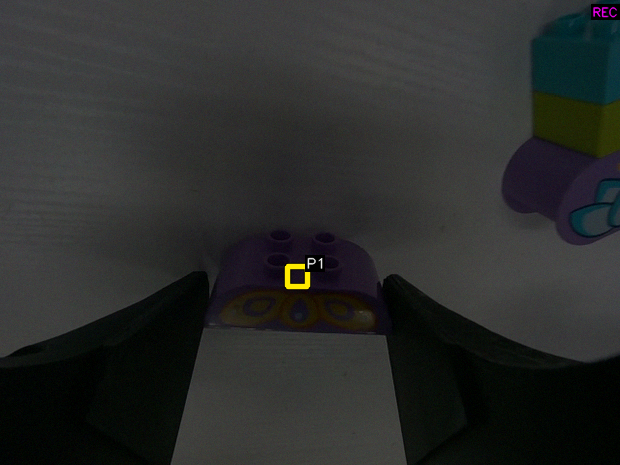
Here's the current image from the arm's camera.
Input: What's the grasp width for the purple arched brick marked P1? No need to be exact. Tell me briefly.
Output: Best guess: 5 cm.
